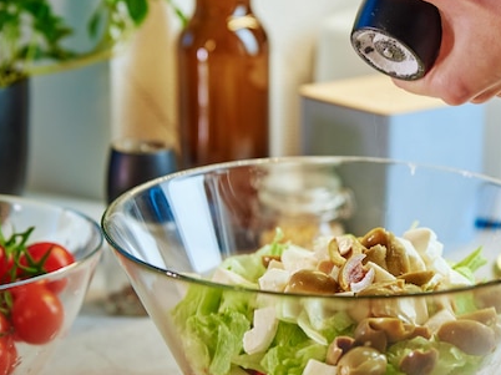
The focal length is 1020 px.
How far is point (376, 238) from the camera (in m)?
0.806
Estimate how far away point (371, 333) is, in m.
0.663
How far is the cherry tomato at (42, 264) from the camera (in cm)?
91.8
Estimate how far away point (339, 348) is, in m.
0.674
